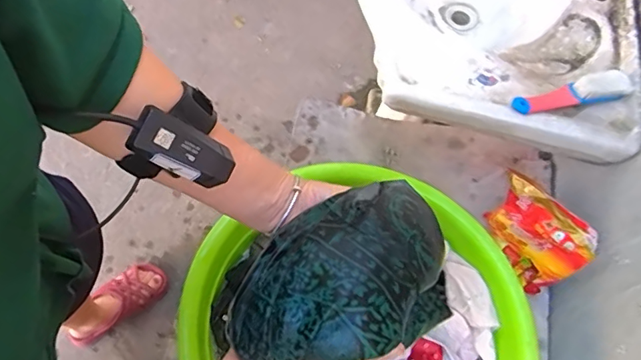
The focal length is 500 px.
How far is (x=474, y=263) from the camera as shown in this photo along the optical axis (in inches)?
27.38

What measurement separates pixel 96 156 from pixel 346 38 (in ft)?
2.890

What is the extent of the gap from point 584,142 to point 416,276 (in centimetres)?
44.2

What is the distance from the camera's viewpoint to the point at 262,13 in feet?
5.731

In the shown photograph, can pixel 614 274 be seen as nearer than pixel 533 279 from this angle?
Yes

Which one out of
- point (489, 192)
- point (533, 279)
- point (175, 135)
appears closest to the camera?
point (175, 135)

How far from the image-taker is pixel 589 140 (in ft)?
2.278

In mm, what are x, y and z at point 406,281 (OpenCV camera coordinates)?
(58, 70, 361)

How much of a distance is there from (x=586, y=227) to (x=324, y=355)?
0.490m

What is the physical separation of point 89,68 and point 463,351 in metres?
0.582

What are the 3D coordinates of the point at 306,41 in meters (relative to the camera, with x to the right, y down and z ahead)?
(-0.054, -0.469, 1.682)

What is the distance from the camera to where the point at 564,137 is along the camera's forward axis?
69.2cm

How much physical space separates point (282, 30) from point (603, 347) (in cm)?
134.3

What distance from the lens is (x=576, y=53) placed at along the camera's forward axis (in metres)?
0.744

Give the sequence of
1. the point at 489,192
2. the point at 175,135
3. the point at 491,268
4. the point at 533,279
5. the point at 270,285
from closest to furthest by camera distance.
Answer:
the point at 175,135 < the point at 270,285 < the point at 491,268 < the point at 533,279 < the point at 489,192

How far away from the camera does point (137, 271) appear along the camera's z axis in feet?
4.132

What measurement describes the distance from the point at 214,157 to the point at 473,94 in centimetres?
45.6

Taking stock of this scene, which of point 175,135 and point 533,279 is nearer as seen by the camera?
point 175,135

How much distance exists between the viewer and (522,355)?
2.097 feet

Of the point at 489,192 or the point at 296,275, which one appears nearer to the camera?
the point at 296,275

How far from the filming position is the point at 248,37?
1.685m

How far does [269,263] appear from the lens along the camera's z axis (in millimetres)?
383

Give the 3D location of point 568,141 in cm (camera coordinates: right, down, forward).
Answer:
(31.9, -5.3, 70.0)
